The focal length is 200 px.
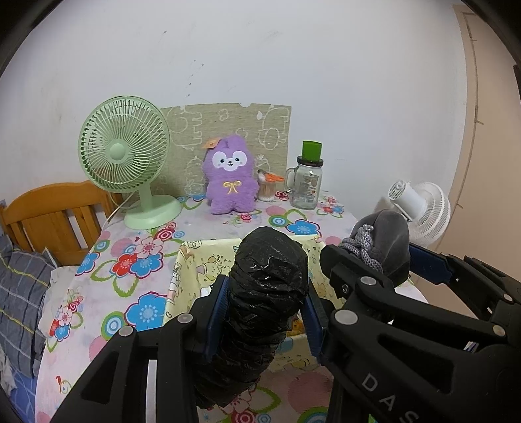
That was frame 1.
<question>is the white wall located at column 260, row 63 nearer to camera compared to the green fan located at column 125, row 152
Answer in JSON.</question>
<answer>{"result": false}</answer>
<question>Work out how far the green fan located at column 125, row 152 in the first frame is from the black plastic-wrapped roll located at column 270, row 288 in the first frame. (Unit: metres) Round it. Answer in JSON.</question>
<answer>{"result_m": 0.39}</answer>
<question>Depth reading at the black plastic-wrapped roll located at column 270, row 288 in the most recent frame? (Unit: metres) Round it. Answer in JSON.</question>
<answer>{"result_m": 0.09}</answer>
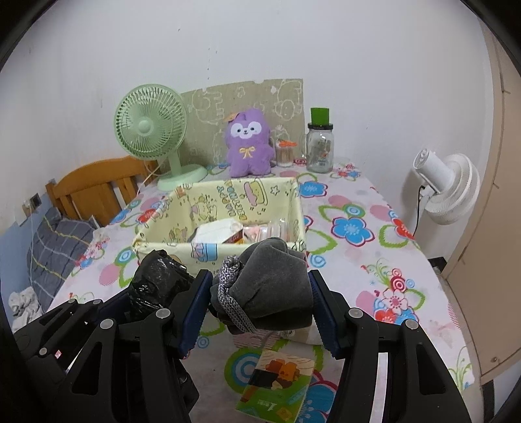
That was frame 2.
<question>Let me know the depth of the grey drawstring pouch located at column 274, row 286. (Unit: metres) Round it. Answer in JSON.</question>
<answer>{"result_m": 0.09}</answer>
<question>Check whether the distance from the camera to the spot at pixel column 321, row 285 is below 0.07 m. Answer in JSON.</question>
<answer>{"result": false}</answer>
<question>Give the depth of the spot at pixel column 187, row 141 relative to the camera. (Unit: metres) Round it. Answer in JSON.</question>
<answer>{"result_m": 0.66}</answer>
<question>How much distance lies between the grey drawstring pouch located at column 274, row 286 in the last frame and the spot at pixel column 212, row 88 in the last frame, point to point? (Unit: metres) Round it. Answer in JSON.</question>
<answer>{"result_m": 0.68}</answer>
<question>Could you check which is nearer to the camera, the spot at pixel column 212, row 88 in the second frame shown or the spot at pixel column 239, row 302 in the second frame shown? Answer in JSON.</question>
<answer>{"result": "spot at pixel column 239, row 302 in the second frame shown"}</answer>
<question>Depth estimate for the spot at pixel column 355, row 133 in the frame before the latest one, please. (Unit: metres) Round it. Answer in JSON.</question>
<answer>{"result_m": 0.64}</answer>
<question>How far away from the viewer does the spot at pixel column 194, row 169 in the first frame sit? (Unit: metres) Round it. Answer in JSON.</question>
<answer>{"result_m": 0.61}</answer>
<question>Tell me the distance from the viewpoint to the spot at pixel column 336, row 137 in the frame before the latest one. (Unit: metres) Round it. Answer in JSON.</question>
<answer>{"result_m": 0.64}</answer>
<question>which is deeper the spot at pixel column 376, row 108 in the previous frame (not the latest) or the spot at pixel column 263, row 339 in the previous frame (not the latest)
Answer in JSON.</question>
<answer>{"result": "spot at pixel column 376, row 108 in the previous frame (not the latest)"}</answer>
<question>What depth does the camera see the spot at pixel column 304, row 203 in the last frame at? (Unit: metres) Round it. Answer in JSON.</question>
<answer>{"result_m": 0.42}</answer>
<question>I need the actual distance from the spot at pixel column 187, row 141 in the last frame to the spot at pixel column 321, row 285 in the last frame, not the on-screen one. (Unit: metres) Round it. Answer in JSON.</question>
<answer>{"result_m": 0.71}</answer>
